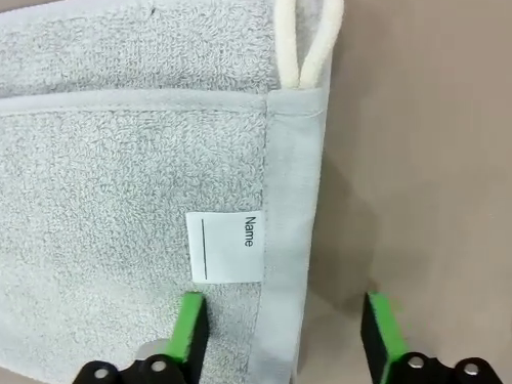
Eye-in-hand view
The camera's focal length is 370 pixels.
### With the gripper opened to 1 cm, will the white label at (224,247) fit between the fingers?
no

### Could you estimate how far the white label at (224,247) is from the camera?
That's 13.4 cm.

